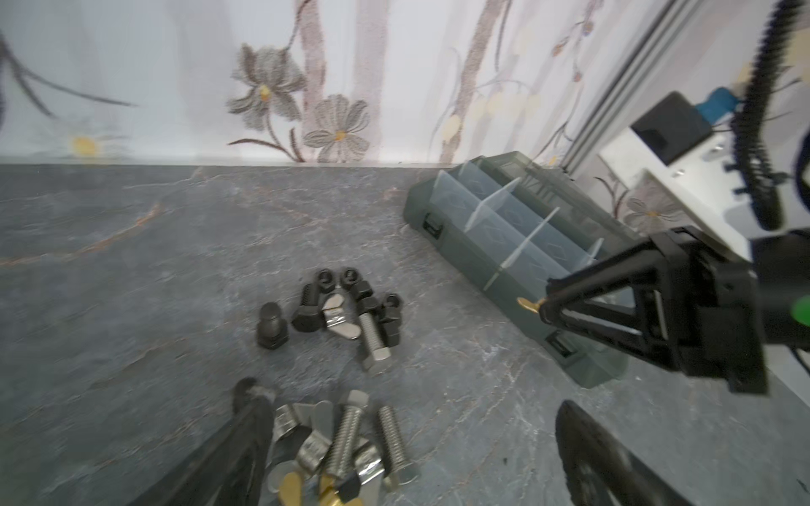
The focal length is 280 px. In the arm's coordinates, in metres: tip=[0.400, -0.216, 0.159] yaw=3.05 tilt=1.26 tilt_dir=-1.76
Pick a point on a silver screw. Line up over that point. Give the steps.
Silver screw: pixel (338, 462)
Where the gripper would land: (351, 480)
Offset right in the image ≈ -0.010 m
Offset up in the image ≈ 0.008 m
Image right, in the arm's axes = (cos(yaw), sin(yaw)) = (cos(3.05), sin(3.05)) = (-0.996, 0.091)
Image up, in the arm's axes = (-sin(yaw), cos(yaw)) = (-0.091, -0.996)
Move = offset right * image right + offset up * image up = -0.010 * (-0.996, 0.091) + 0.008 * (-0.091, -0.996) = (0.009, -0.009) m
New position = tip + move = (0.400, -0.216) + (0.009, -0.009) = (0.409, -0.225) m
Distance to move = sqrt(0.009^2 + (-0.009)^2) = 0.013 m
Already lined up (within 0.02 m)? 0.013 < 0.02, so yes
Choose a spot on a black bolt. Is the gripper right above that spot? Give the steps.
Black bolt: pixel (308, 320)
Where the gripper would land: (351, 480)
Offset right in the image ≈ -0.053 m
Offset up in the image ≈ 0.101 m
Image right, in the arm's axes = (cos(yaw), sin(yaw)) = (cos(3.05), sin(3.05)) = (-0.996, 0.091)
Image up, in the arm's axes = (-sin(yaw), cos(yaw)) = (-0.091, -0.996)
Move = offset right * image right + offset up * image up = -0.053 * (-0.996, 0.091) + 0.101 * (-0.091, -0.996) = (0.044, -0.105) m
New position = tip + move = (0.400, -0.216) + (0.044, -0.105) = (0.444, -0.321) m
Distance to move = sqrt(0.044^2 + (-0.105)^2) = 0.114 m
Lined up (within 0.02 m)? 0.114 >= 0.02, so no
